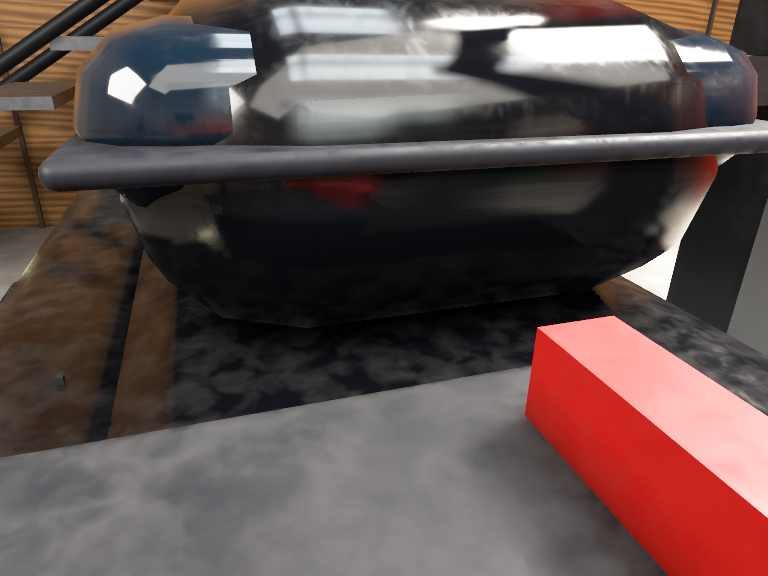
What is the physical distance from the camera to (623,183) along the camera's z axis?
0.69m

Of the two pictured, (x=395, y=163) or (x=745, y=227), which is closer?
(x=395, y=163)

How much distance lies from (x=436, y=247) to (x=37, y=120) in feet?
10.92

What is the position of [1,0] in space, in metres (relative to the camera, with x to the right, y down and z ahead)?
(-1.985, -1.492, 2.892)

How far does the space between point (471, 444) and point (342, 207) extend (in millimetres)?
308

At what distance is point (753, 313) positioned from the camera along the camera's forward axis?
1516 millimetres

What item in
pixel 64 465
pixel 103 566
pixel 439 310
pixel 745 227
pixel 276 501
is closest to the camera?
pixel 103 566

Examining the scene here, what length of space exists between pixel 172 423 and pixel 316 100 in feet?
1.25

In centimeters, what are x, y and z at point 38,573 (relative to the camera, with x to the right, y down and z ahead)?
(-16.8, 13.9, 27.2)

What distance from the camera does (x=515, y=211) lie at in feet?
2.17

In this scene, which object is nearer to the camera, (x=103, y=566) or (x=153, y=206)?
(x=103, y=566)

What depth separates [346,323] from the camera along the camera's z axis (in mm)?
836

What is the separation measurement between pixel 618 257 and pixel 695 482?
0.56 metres

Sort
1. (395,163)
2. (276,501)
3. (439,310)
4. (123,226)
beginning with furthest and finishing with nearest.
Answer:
(123,226) > (439,310) > (395,163) > (276,501)

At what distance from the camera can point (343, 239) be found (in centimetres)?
61.2

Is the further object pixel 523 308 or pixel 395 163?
pixel 523 308

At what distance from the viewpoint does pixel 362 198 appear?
0.59 metres

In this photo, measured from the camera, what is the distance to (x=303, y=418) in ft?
1.26

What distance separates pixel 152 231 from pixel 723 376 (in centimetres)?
73.0

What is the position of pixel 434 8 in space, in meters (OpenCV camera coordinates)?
(0.058, -0.320, 0.639)

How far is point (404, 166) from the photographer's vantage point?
0.58 meters

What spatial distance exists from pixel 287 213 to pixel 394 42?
8.70 inches

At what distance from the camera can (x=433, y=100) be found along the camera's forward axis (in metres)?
0.60
